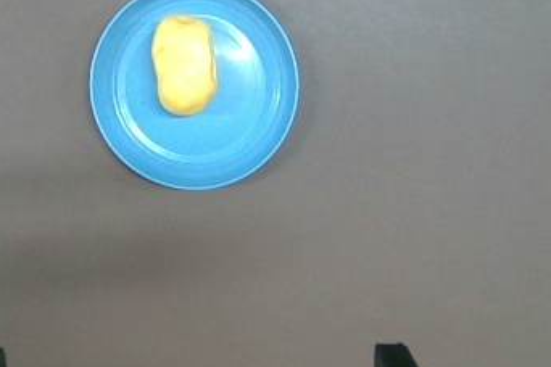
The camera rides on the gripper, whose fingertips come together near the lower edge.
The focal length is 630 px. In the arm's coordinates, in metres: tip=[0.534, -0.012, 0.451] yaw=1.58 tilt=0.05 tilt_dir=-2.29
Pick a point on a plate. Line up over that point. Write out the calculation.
Plate: at (208, 150)
Where the gripper would land: (234, 153)
Gap right in the image ≈ -0.025 m
Gap up in the image ≈ 0.002 m
Image right, in the arm's axes = (cos(yaw), sin(yaw)) = (cos(1.58), sin(1.58)) = (-0.009, 1.000)
Image up, in the arm's axes = (-sin(yaw), cos(yaw)) = (-1.000, -0.009)
Move = gap right * image right + gap up * image up = -0.025 * (-0.009, 1.000) + 0.002 * (-1.000, -0.009) = (-0.002, -0.025) m
Target = tip + move = (0.534, -0.012) + (-0.002, -0.025) = (0.532, -0.037) m
Length of the move = sqrt((-0.002)^2 + (-0.025)^2) = 0.025 m
Lined up already (within 0.02 m)? 0.025 >= 0.02, so no
